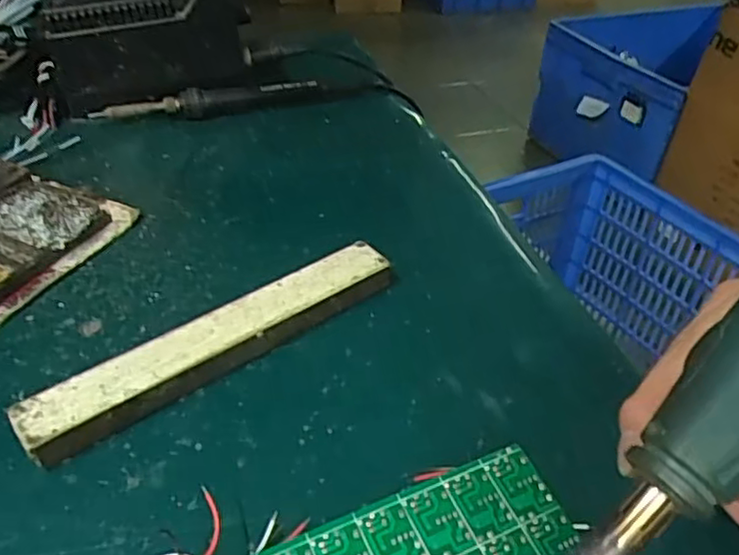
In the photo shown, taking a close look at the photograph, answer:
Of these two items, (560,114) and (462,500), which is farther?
(560,114)

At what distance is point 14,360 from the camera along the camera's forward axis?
0.326 meters

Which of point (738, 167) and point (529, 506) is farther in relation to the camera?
point (738, 167)

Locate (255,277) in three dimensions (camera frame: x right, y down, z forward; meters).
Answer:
(-0.068, 0.000, 0.385)

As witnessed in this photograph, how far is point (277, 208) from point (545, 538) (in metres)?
0.273

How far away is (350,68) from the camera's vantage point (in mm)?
563

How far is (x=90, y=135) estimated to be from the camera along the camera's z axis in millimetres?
489

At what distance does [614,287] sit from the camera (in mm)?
1177

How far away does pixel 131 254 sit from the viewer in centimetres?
39.3

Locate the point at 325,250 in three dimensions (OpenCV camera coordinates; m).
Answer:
(-0.028, -0.017, 0.408)

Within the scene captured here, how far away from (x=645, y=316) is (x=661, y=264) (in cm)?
11.4

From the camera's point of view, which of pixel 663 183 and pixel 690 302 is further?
pixel 663 183

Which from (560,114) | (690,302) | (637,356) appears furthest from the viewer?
(560,114)

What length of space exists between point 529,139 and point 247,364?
185.5 centimetres

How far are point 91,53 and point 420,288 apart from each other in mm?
315

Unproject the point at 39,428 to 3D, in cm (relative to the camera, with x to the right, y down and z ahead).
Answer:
(-14.0, 6.4, 27.5)

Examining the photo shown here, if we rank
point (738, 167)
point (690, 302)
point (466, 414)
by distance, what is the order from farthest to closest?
1. point (738, 167)
2. point (690, 302)
3. point (466, 414)

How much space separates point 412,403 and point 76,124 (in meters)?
0.357

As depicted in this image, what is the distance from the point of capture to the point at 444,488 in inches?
10.13

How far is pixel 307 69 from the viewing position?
54.2 centimetres

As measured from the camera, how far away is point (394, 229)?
16.97 inches

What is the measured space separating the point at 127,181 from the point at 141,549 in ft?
0.890

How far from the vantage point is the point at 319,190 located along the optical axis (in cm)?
45.4
